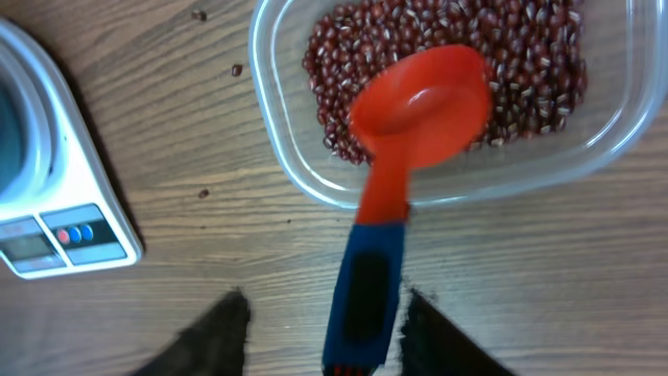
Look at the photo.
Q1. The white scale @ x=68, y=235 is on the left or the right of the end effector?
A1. Left

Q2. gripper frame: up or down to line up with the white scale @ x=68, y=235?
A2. Down

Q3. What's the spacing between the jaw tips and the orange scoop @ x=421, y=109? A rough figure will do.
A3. Approximately 10 cm

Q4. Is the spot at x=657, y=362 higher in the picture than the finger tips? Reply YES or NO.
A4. NO

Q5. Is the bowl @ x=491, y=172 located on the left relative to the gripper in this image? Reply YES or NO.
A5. NO

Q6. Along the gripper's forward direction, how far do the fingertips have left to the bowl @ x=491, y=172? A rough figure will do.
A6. Approximately 8 cm

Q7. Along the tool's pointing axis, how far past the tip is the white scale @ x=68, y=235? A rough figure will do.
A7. Approximately 17 cm

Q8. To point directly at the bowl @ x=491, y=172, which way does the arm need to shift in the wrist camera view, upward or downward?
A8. Up

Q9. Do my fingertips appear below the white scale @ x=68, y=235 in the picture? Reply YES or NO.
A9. YES

